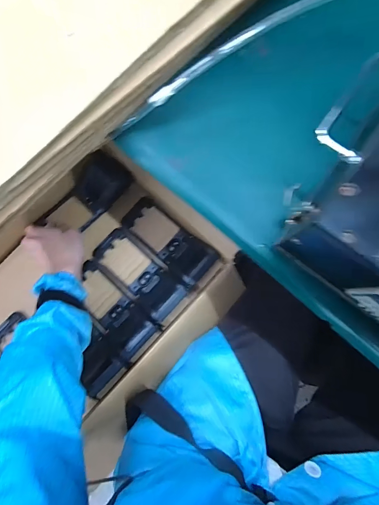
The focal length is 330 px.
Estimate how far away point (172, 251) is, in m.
0.553
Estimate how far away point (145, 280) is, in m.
0.538
